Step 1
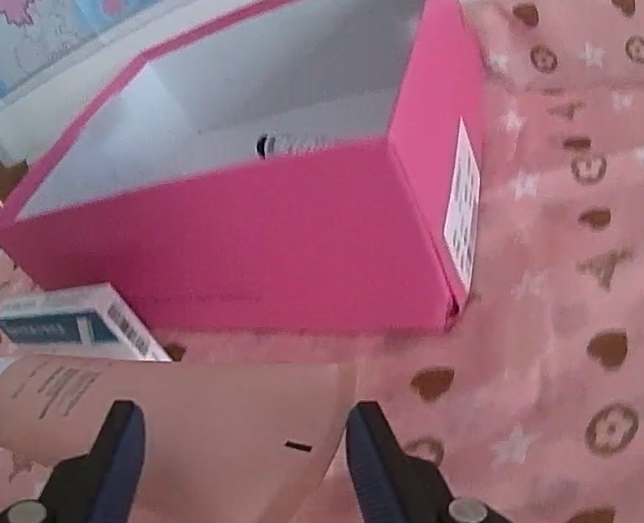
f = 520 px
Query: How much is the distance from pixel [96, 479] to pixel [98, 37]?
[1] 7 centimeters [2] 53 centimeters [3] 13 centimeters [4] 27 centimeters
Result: 2
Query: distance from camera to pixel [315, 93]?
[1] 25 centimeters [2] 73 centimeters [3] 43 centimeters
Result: 3
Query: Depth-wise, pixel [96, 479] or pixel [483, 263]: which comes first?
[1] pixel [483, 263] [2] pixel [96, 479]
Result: 2
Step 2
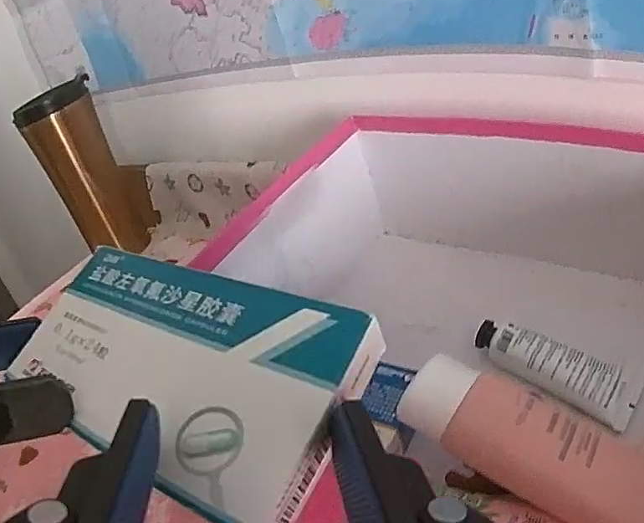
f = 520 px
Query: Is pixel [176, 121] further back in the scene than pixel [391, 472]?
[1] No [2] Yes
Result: 2
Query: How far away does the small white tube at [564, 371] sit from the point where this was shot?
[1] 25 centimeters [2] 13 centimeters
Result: 1
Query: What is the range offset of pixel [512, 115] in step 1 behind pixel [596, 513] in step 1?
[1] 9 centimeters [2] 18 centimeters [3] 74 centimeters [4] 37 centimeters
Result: 2
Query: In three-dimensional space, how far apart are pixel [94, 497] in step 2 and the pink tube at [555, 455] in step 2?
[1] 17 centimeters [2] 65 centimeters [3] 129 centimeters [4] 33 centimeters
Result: 1
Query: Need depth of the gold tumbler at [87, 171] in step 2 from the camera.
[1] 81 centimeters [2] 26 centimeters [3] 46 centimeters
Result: 3
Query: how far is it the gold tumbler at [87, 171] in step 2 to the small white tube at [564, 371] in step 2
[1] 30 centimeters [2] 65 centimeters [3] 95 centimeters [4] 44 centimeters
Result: 4
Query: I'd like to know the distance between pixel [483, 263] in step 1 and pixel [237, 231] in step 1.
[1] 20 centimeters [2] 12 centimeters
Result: 2
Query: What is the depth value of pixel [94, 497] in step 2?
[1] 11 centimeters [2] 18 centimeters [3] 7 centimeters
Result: 3
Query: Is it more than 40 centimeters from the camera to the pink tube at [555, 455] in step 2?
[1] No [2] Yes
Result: 1
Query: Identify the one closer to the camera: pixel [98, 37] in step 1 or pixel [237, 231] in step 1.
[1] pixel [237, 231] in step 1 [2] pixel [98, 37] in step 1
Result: 1
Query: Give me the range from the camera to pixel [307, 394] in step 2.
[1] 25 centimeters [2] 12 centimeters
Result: 2
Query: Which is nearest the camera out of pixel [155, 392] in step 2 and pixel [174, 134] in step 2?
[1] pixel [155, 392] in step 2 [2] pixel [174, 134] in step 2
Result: 1
